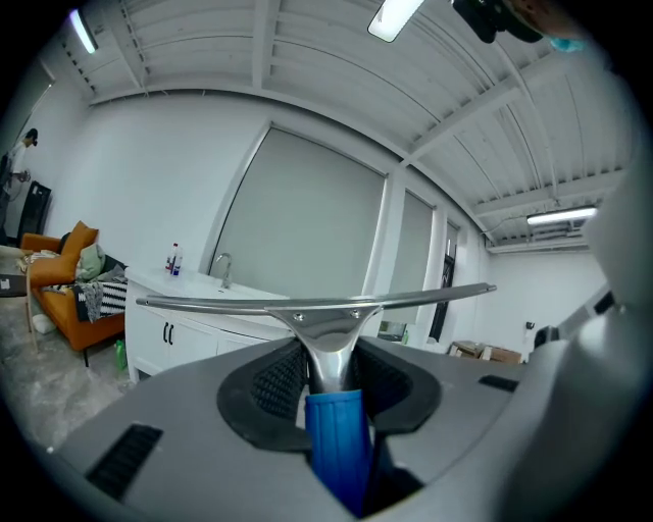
closer to camera: the blade near (x=305, y=302) or the spot at (x=268, y=285)? Return JSON.
Answer: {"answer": "blade near (x=305, y=302)"}
How far back from the lens is the spot at (x=318, y=251), in metres? Return JSON.
Answer: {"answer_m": 1.59}
Can you tell how much farther the camera is from the spot at (x=397, y=126) than from the spot at (x=221, y=214), in metres? Return JSON.
Answer: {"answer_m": 0.20}
